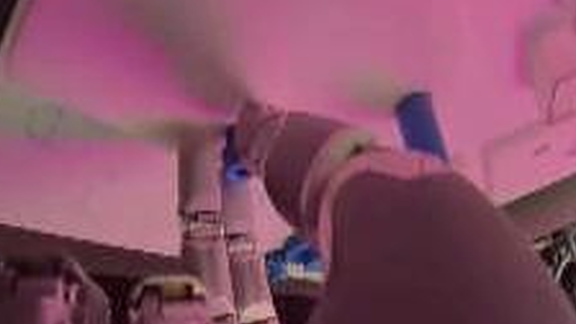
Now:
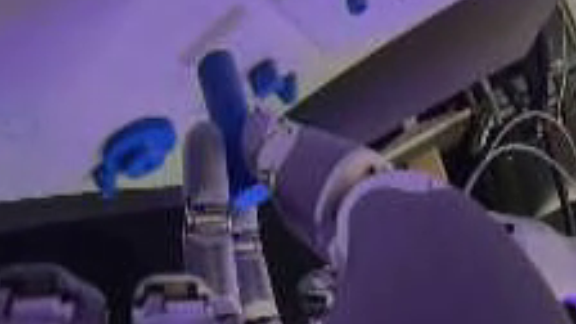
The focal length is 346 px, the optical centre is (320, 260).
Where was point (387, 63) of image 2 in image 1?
[522, 208]
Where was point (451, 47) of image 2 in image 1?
[569, 198]
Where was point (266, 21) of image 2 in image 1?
[472, 170]
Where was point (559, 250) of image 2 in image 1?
out of view
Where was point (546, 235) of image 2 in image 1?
out of view
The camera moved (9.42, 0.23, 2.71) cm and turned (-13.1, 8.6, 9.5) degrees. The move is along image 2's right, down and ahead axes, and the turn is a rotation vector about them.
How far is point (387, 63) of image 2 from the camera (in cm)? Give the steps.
Match in image 1: (522, 208)
Lens distortion: too large to triangulate
Depth ≈ 35.0 cm
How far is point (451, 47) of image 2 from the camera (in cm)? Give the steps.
Match in image 1: (569, 198)
Lens distortion: too large to triangulate
Depth ≈ 38.9 cm
